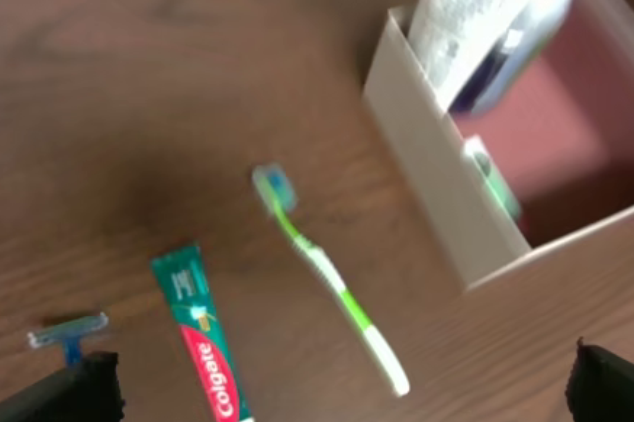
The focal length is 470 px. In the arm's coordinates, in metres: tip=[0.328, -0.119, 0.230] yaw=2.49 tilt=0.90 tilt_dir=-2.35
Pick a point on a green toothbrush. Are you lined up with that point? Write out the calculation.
Green toothbrush: at (335, 289)
Spot straight below the gripper: (271, 410)
Gap right in the image ≈ 0.040 m
Gap up in the image ≈ 0.082 m
Image right, in the arm's axes = (cos(yaw), sin(yaw)) = (cos(2.49), sin(2.49)) = (-0.795, 0.606)
Image up, in the arm's axes = (-sin(yaw), cos(yaw)) = (-0.606, -0.795)
Move = gap right × image right + gap up × image up = 0.040 × (-0.795, 0.606) + 0.082 × (-0.606, -0.795) = (-0.081, -0.041) m
New position = tip + move = (0.328, -0.119) + (-0.081, -0.041) = (0.247, -0.160) m
Length of the move = √((-0.081)² + (-0.041)²) = 0.091 m
Lined up (within 0.02 m)? 0.091 ≥ 0.02, so no
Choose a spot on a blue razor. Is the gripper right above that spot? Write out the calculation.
Blue razor: at (70, 335)
Spot straight below the gripper: (271, 410)
Gap right in the image ≈ -0.134 m
Gap up in the image ≈ 0.042 m
Image right, in the arm's axes = (cos(yaw), sin(yaw)) = (cos(2.49), sin(2.49)) = (-0.795, 0.606)
Image up, in the arm's axes = (-sin(yaw), cos(yaw)) = (-0.606, -0.795)
Move = gap right × image right + gap up × image up = -0.134 × (-0.795, 0.606) + 0.042 × (-0.606, -0.795) = (0.081, -0.115) m
New position = tip + move = (0.328, -0.119) + (0.081, -0.115) = (0.409, -0.234) m
Length of the move = √(0.081² + (-0.115)²) = 0.141 m
Lined up (within 0.02 m)? 0.141 ≥ 0.02, so no
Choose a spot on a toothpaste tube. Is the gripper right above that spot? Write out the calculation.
Toothpaste tube: at (202, 358)
Spot straight below the gripper: (271, 410)
Gap right in the image ≈ -0.047 m
Gap up in the image ≈ 0.028 m
Image right, in the arm's axes = (cos(yaw), sin(yaw)) = (cos(2.49), sin(2.49)) = (-0.795, 0.606)
Image up, in the arm's axes = (-sin(yaw), cos(yaw)) = (-0.606, -0.795)
Move = gap right × image right + gap up × image up = -0.047 × (-0.795, 0.606) + 0.028 × (-0.606, -0.795) = (0.020, -0.051) m
New position = tip + move = (0.328, -0.119) + (0.020, -0.051) = (0.348, -0.170) m
Length of the move = √(0.020² + (-0.051)²) = 0.055 m
Lined up (within 0.02 m)? 0.055 ≥ 0.02, so no
